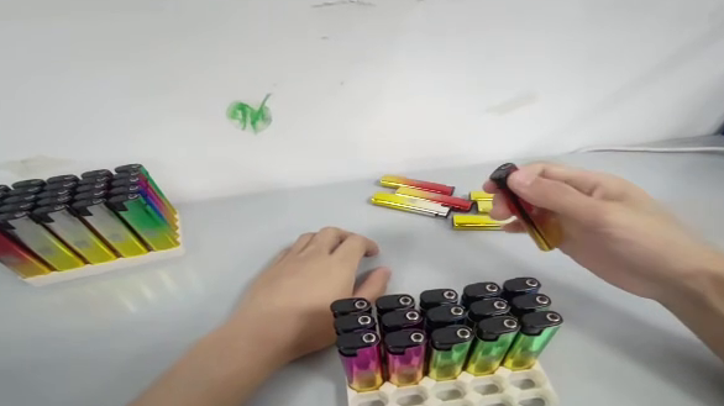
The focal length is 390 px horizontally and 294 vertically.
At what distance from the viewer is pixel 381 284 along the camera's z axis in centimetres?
28.5

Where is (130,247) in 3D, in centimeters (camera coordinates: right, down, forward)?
(-18.5, 5.1, 33.0)

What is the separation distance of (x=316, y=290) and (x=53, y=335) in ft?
0.670

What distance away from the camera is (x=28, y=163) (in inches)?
14.97

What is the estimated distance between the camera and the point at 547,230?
0.242 m

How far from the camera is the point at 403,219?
38.4 cm

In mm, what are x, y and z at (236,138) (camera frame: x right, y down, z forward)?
(-117, -77, 405)

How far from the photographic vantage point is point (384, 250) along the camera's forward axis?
1.153 ft

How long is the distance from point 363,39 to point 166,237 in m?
0.273

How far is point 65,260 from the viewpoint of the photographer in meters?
0.322

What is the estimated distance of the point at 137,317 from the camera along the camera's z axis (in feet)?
1.043

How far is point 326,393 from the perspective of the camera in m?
0.221

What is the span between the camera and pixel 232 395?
0.194 meters

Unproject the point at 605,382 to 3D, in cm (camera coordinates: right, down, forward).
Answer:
(15.0, 14.6, 21.1)
